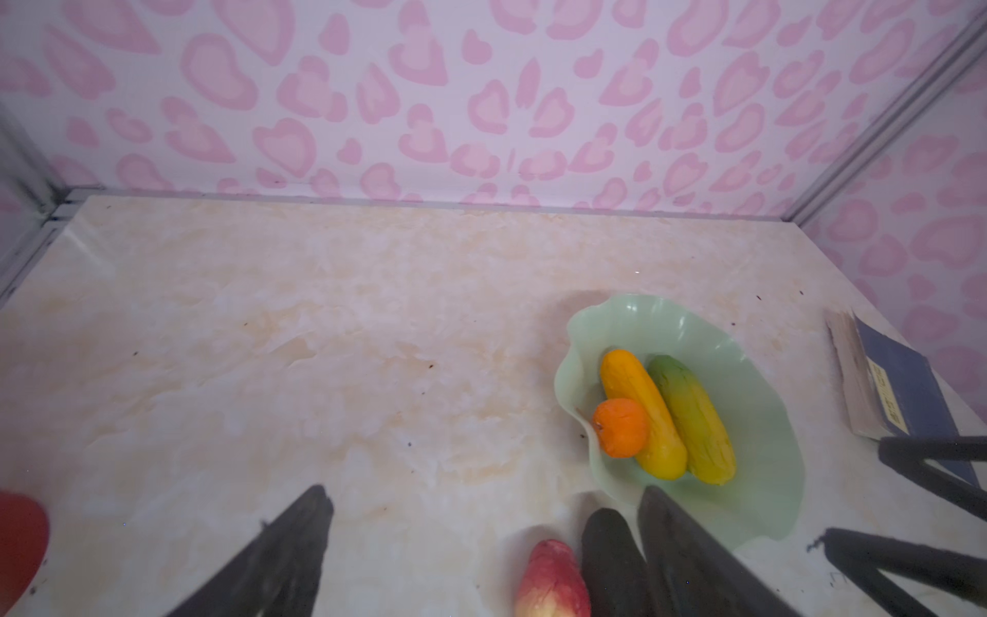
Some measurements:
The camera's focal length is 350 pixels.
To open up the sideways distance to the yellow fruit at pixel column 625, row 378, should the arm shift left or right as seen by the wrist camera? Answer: left
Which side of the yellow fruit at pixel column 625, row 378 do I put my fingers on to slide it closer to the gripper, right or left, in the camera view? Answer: right
